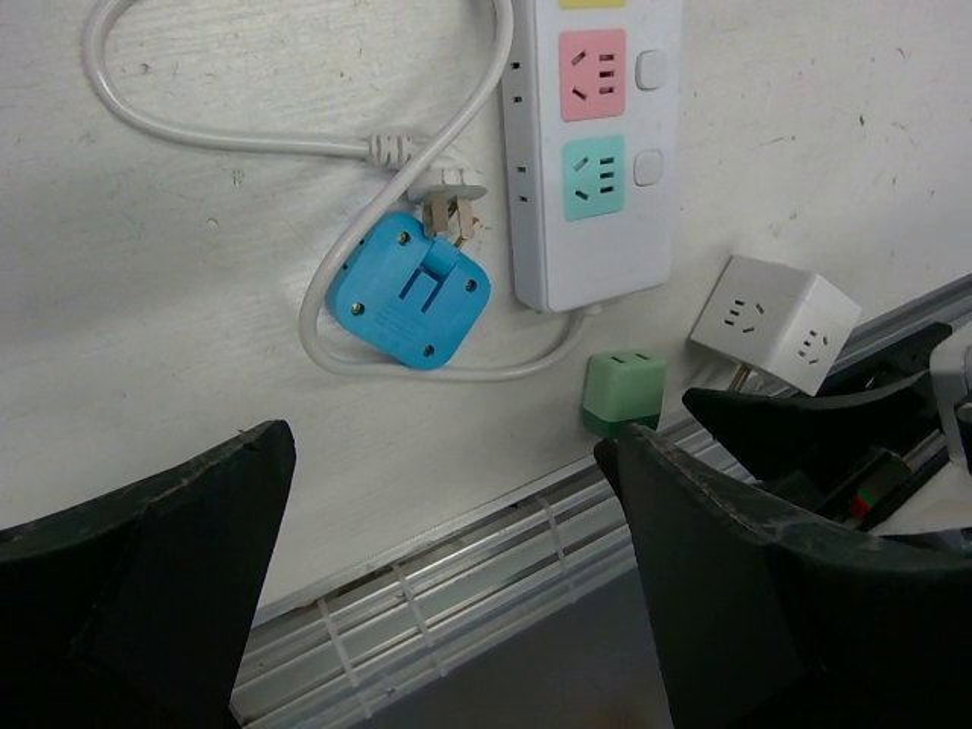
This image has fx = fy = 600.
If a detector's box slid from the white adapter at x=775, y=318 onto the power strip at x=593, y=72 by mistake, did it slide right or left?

left

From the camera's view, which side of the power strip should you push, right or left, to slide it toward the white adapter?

left

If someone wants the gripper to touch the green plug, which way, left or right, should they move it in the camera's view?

right

